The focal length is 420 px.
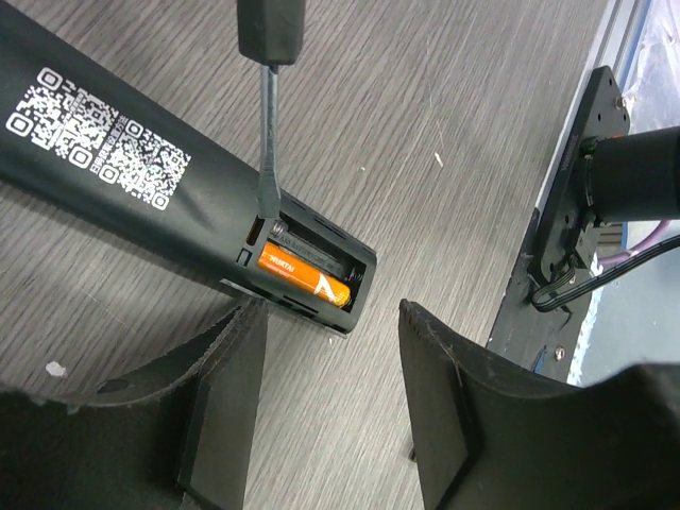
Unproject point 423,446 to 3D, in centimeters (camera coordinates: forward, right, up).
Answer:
(10.7, 2.1, -4.9)

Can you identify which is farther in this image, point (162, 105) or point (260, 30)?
point (162, 105)

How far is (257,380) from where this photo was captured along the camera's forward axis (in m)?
0.134

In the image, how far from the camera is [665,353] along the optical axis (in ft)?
1.551

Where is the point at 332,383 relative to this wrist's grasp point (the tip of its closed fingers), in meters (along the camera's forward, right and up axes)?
(0.028, 0.000, -0.035)

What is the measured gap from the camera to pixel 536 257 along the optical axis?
0.275 meters

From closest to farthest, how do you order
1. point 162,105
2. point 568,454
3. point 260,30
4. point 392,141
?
point 568,454 < point 260,30 < point 162,105 < point 392,141

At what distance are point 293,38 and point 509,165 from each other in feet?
0.712

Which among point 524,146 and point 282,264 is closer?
point 282,264

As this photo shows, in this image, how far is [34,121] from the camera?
0.329ft

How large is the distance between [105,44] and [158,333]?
3.51 inches

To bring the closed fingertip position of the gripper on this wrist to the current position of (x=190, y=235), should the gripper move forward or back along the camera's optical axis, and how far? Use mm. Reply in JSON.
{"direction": "back", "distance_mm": 23}

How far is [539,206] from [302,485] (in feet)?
0.763

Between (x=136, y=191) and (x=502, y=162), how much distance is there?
216 millimetres

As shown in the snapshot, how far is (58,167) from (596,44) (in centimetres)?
40.9

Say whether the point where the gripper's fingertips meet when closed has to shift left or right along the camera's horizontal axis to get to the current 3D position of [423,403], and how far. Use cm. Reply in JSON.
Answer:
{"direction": "right", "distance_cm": 2.4}

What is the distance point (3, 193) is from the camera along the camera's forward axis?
0.109 meters

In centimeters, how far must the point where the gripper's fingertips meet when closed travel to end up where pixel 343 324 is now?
1.9

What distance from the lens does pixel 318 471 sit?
0.568ft

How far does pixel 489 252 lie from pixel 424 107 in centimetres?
9.5

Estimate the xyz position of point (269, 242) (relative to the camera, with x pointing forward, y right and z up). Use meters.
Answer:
(0.146, -0.025, 0.005)

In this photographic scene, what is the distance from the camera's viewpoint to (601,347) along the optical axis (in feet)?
1.177

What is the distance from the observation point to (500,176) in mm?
257

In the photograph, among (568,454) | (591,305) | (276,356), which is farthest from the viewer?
(591,305)

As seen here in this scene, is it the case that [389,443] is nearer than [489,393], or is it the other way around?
[489,393]

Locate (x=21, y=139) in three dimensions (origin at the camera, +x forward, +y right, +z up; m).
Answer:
(0.099, -0.077, 0.028)

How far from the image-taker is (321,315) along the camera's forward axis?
0.160 metres
